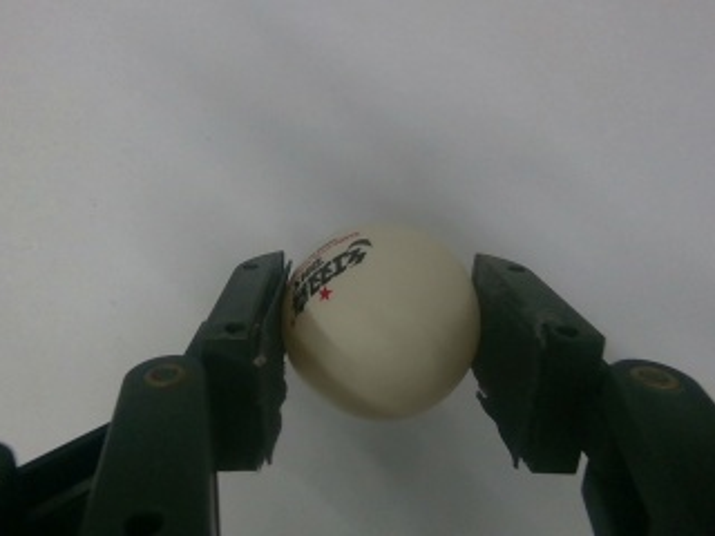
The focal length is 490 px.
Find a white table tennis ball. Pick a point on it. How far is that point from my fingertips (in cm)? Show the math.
Where the fingertips would meet: pixel (368, 295), depth ≈ 11.2 cm
White table tennis ball: pixel (380, 307), depth ≈ 8.4 cm
Forward = object depth − fingertip depth = 8.4 − 11.2 = -2.8 cm
Right of the fingertips ≈ 0.0 cm
Down from the fingertips ≈ 0.0 cm
Distance = √(forward² + right² + down²) = √((-2.8)² + 0.0² + 0.0²) = 2.8 cm
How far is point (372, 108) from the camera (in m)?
0.169
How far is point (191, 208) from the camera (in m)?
0.159
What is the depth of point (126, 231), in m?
0.156
